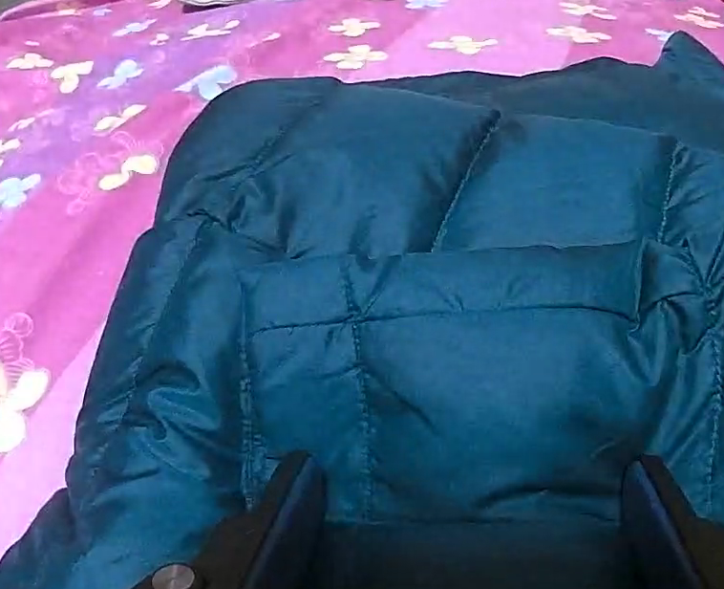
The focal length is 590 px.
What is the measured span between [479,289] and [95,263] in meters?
0.172

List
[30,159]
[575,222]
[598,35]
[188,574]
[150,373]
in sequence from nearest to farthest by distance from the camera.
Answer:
[188,574] < [150,373] < [575,222] < [30,159] < [598,35]

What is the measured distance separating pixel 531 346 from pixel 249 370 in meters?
0.061

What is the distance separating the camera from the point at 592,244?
14.5 cm

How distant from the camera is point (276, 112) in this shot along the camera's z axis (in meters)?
0.189

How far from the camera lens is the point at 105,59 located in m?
0.432

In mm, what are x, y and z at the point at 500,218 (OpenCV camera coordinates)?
(37, -21, 155)

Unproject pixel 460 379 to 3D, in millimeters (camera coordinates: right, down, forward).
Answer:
(20, 17, 117)

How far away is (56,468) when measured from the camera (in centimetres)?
16.0

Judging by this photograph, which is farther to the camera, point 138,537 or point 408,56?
point 408,56

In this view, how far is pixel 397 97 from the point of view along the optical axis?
197mm

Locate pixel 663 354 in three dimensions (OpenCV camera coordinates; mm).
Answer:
(64, 13, 114)

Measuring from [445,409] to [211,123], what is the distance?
0.127 metres

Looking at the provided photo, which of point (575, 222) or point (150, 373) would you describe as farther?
point (575, 222)

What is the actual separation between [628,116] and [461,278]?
140 mm

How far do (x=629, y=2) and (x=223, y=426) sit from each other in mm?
522

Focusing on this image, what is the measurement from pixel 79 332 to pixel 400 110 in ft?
0.453

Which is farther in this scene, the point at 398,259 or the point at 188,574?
the point at 398,259

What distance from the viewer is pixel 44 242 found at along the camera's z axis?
0.810 ft

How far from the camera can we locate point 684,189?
0.502ft

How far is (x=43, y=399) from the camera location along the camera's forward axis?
0.180m

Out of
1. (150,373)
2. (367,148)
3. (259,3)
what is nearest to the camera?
(150,373)

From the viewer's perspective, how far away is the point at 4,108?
39.4 centimetres
